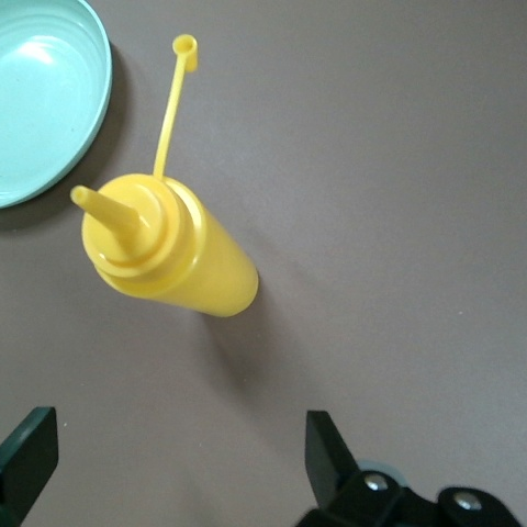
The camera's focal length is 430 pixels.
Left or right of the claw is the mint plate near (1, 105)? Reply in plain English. From the hand's current position, the mint plate near (1, 105) is to the left.
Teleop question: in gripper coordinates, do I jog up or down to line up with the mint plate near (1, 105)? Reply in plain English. In the gripper's own frame, pointing straight at the mint plate near (1, 105) requires the gripper to move up.
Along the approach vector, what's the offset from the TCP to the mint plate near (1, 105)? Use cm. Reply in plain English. Ignoring sideways offset, the mint plate near (1, 105) is ahead of the fingertips along the tool axis by 22.2 centimeters.
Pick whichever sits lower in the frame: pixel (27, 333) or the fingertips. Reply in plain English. In the frame, the fingertips appear lower than pixel (27, 333).
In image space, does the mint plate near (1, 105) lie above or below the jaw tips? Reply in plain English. In the picture, the mint plate near (1, 105) is above the jaw tips.
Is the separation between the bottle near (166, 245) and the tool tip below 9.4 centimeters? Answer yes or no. Yes.
